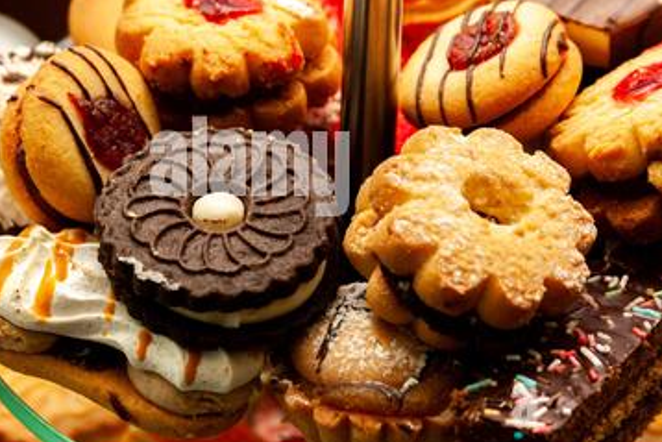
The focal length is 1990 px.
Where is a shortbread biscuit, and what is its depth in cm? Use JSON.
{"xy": [474, 228], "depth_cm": 39.9}
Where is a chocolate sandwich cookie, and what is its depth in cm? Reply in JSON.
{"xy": [220, 237], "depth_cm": 40.6}
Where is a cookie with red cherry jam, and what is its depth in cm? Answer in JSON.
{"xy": [494, 71], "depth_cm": 43.7}
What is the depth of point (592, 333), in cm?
41.8
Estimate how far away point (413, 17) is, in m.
0.509
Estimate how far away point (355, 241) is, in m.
0.412
